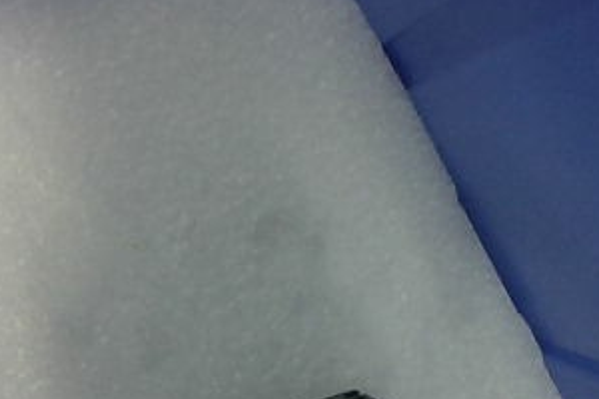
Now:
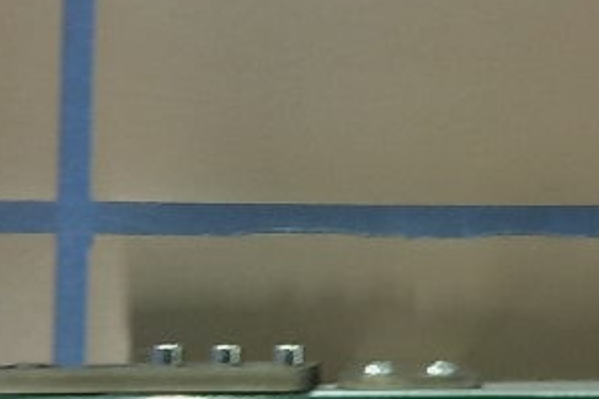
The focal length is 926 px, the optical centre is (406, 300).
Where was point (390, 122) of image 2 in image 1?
out of view
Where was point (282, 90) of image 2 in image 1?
out of view
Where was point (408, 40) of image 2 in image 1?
out of view
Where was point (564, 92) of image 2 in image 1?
out of view
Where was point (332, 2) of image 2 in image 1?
out of view
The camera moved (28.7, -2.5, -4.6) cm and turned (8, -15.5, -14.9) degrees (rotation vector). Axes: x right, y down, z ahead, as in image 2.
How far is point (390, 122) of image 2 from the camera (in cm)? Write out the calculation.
Same point in image 1: out of view, so can't triangulate
Estimated depth ≈ 28.2 cm
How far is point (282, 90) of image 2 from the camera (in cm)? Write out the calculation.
Same point in image 1: out of view, so can't triangulate
Estimated depth ≈ 28.2 cm
